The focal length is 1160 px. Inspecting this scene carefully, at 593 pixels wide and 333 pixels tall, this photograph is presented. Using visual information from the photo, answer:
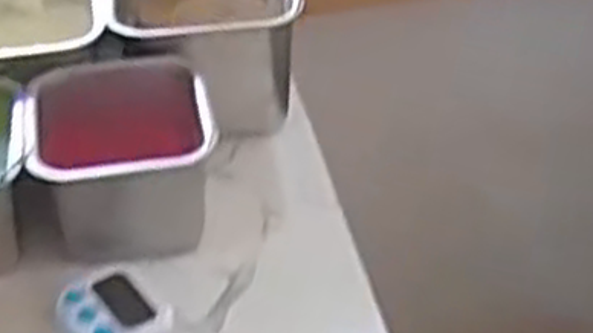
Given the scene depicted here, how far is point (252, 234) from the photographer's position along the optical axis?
797 millimetres

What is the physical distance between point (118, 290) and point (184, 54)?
0.176 meters

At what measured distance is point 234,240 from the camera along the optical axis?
790 millimetres

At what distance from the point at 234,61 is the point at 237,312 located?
0.605ft

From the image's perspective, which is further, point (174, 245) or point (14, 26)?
point (14, 26)

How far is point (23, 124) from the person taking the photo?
742mm

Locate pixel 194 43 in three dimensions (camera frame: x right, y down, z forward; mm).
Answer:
(-71, -85, 798)

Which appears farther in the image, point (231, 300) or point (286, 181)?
point (286, 181)

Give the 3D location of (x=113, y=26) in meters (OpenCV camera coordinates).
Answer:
(-0.127, -0.097, 0.797)

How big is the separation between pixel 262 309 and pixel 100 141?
0.158 meters

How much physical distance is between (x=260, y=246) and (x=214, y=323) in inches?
3.04

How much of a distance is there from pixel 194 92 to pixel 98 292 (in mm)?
149

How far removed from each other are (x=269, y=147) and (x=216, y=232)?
98mm

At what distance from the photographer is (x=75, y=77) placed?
76.8 cm

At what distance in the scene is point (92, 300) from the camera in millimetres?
717

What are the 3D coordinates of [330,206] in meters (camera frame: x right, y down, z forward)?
(0.023, 0.028, 0.807)

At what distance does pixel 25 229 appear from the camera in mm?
774

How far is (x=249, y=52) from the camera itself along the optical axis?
81.4cm

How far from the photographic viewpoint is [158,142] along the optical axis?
2.549 feet

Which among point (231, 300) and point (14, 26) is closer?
point (231, 300)

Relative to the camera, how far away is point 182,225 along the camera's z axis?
77.1 centimetres
